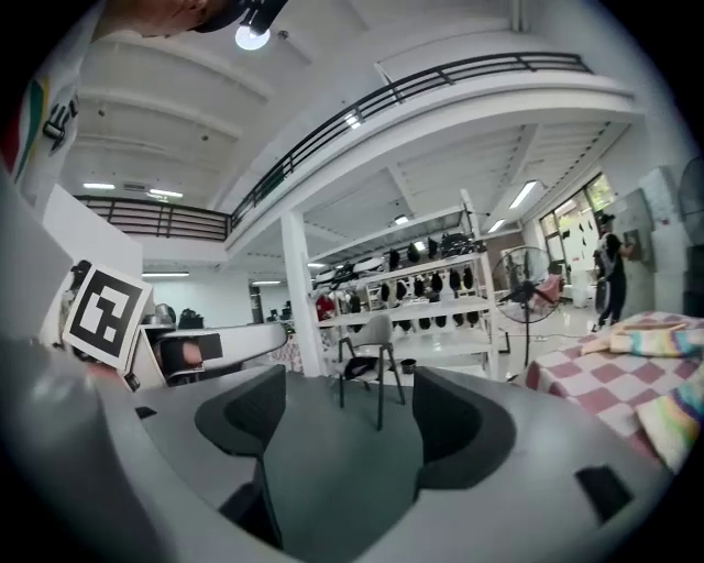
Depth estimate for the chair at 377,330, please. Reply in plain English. I'd estimate 1.42 meters.
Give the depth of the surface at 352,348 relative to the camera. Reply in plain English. Estimated at 1.49 meters.
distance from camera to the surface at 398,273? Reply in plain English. It's about 1.49 meters away.
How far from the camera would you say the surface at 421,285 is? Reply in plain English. It's roughly 1.92 meters from the lens.
